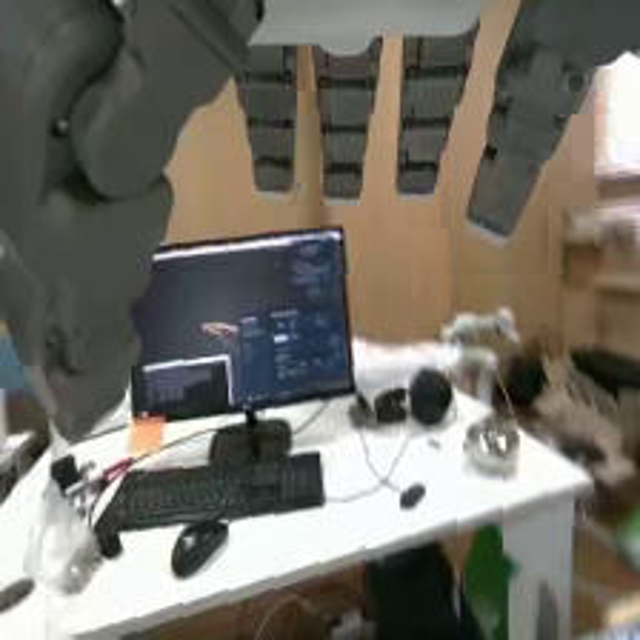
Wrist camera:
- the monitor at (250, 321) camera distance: 0.98 m
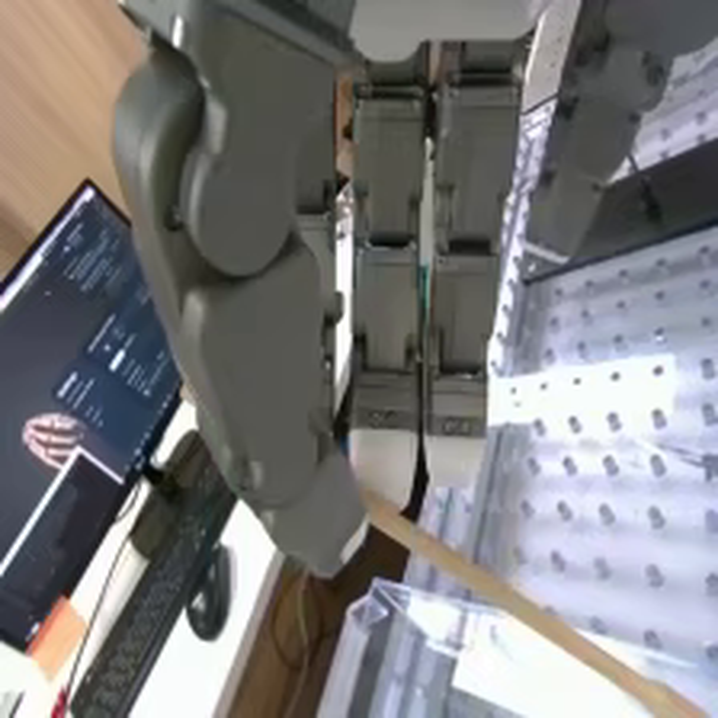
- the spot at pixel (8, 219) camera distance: 2.04 m
